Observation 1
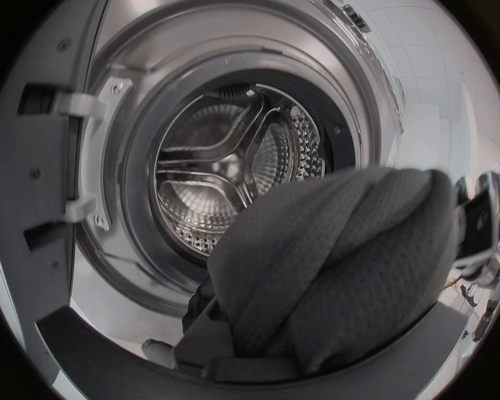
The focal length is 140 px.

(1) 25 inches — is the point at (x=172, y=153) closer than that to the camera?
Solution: yes
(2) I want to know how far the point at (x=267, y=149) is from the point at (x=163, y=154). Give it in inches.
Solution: 12.7
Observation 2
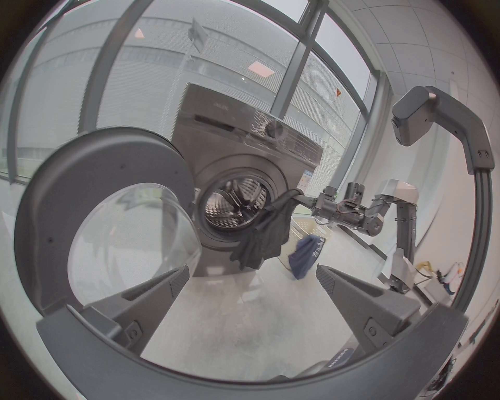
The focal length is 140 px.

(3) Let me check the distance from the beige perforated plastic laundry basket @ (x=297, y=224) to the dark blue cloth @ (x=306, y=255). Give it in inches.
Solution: 8.5
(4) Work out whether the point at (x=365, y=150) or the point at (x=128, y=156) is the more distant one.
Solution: point at (x=365, y=150)
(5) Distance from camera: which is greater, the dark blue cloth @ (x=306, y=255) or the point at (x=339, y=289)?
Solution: dark blue cloth @ (x=306, y=255)
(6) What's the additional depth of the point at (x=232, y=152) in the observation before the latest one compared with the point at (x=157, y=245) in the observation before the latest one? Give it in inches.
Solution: 9.7
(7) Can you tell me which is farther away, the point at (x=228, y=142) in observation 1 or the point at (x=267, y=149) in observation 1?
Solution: point at (x=267, y=149) in observation 1
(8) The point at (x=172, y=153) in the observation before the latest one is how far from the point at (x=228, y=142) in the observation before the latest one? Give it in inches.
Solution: 6.4
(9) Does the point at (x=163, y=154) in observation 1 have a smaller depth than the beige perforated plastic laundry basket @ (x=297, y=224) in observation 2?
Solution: yes
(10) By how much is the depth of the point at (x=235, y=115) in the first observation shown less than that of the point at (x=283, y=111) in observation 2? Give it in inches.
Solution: 25.8
